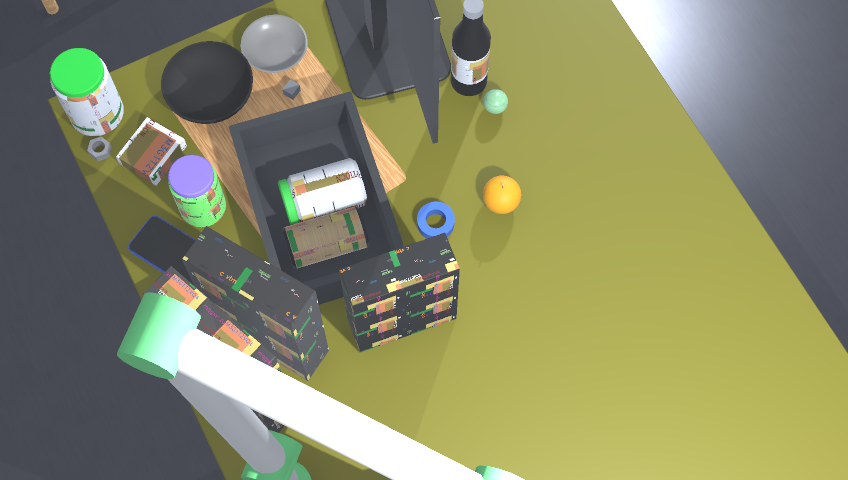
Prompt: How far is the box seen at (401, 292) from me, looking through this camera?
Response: Around 1.84 meters.

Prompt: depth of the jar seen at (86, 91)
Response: About 2.03 meters from the camera.

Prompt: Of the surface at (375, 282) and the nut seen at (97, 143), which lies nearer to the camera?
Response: The surface at (375, 282) is in front.

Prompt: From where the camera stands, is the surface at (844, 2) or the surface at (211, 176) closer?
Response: The surface at (211, 176) is in front.

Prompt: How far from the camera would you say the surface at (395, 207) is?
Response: Somewhere near 2.11 meters.

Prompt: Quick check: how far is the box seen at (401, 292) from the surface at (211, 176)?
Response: Around 0.37 meters, point to point.

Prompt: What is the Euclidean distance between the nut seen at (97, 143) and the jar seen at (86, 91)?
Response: It comes to 0.13 meters.

